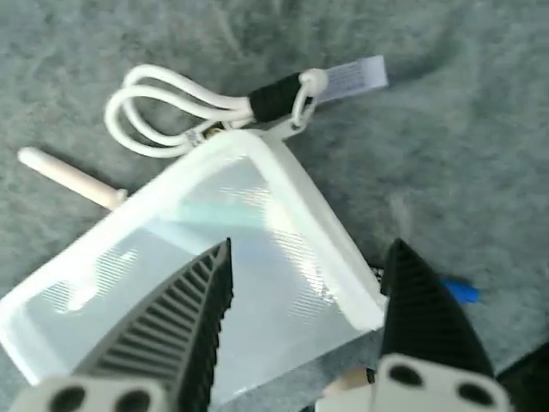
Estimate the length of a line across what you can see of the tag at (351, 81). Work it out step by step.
Physical span ~ 1.6 cm
Opposite edges: (346, 64), (355, 94)
Apparent span = sqrt((355 - 346)**2 + (94 - 64)**2) = 31 px
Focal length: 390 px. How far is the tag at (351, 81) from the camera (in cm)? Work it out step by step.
Depth = focal length * physical span / apparent span = 390 * 1.6 / 31 = 20.1 cm
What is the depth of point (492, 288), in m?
0.23
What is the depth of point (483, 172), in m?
0.21
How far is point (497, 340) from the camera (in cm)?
23.1
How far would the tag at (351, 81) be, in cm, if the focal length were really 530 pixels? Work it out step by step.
Depth = focal length * physical span / apparent span = 530 * 1.6 / 31 = 27.4 cm
